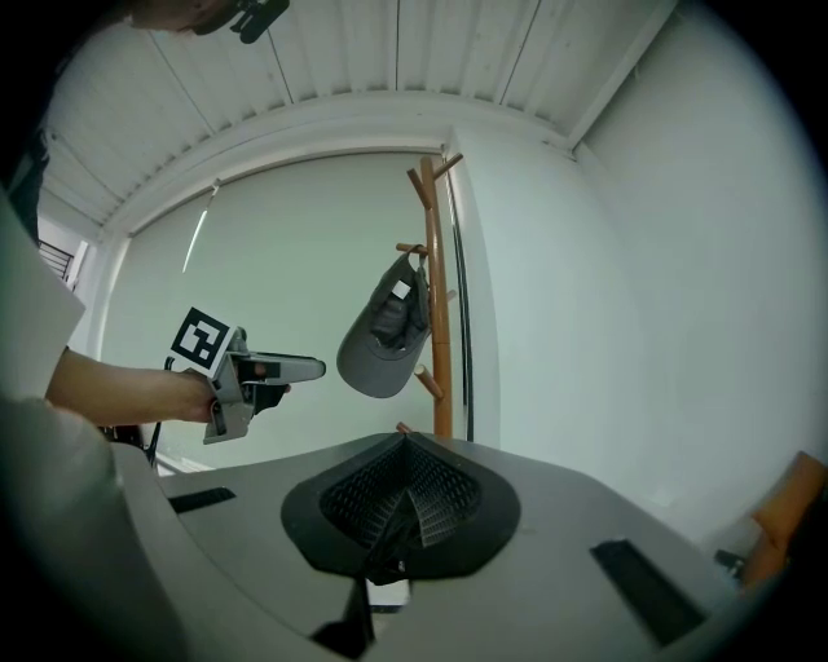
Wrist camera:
> If you measured the cap near <386, 344> with a tape, what would you get along its longest side?
My estimate is 24.0 cm.
> Could you tell me the width of the cap near <386, 344>?
It's about 12.6 cm across.
> Say the depth of the cap near <386, 344>.
It's 35.4 cm away.
